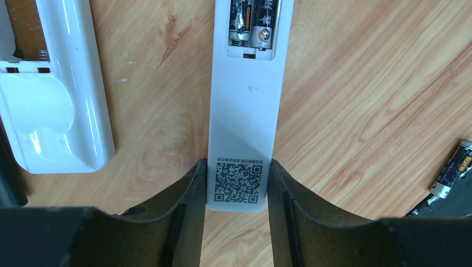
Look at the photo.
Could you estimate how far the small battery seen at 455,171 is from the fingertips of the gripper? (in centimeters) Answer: 14.7 centimeters
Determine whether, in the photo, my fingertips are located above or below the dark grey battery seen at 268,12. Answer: below
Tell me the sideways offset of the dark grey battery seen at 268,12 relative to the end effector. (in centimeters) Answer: right by 1.4 centimeters
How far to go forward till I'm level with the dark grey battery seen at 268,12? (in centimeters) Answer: 3.1 centimeters
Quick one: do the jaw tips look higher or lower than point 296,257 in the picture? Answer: higher
